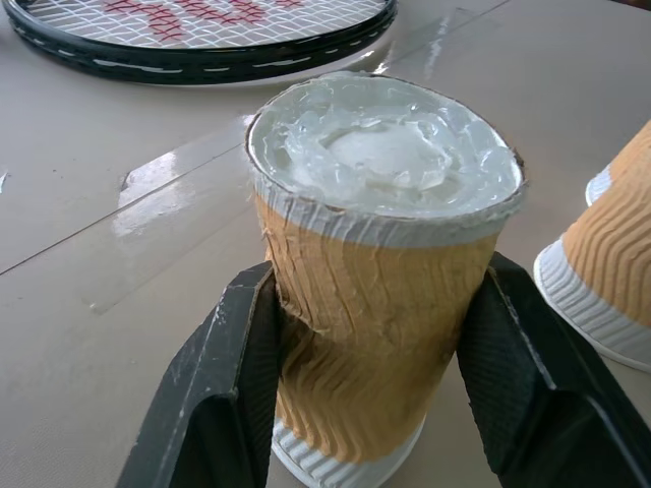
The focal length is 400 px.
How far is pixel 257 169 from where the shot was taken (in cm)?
7.1

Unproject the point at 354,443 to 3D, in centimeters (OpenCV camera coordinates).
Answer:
(0.7, 4.4, 8.8)

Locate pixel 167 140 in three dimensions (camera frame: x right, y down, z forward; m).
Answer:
(-0.085, -0.058, 0.217)

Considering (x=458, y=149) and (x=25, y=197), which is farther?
(x=25, y=197)

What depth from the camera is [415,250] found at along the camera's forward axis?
6.3 centimetres

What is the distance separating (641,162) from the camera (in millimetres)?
128

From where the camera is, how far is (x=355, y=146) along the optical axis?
0.261 ft

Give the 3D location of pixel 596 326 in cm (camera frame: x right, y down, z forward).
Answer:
(10.1, 3.0, 14.8)

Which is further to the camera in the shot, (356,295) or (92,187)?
(92,187)

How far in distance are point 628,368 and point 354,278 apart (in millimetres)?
132

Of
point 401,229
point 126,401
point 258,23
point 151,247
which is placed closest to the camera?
point 401,229

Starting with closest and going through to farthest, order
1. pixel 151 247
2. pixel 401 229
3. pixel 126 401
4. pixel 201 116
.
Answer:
pixel 401 229 → pixel 126 401 → pixel 151 247 → pixel 201 116

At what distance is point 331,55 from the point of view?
0.28 meters

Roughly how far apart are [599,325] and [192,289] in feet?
0.49

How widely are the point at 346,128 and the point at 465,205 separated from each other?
32 mm

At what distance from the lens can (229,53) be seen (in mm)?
241

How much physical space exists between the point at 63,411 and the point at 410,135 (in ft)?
0.38

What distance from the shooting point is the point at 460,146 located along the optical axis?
81mm

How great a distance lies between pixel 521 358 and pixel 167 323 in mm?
111

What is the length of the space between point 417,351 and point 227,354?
0.03 meters

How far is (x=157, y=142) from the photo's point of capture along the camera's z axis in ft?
0.70

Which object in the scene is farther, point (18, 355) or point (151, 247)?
point (151, 247)

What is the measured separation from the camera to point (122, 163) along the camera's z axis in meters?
0.20
